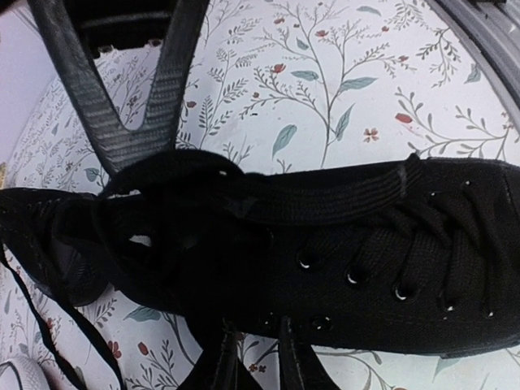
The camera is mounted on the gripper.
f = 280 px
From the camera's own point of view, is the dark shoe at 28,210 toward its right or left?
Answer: left
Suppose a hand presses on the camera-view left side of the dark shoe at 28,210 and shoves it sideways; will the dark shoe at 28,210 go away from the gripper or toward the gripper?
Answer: toward the gripper
